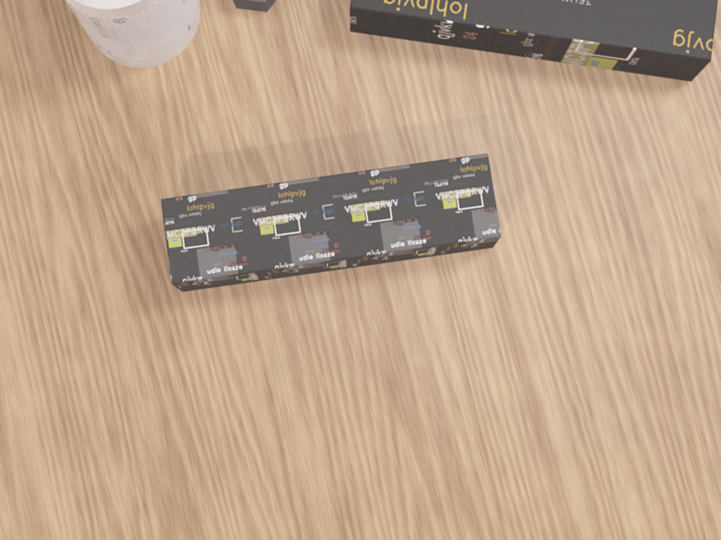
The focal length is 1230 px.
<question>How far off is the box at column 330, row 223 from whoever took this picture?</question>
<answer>669 millimetres</answer>
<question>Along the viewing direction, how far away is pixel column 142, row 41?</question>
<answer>679 millimetres</answer>
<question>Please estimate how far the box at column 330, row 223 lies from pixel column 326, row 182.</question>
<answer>23 millimetres</answer>
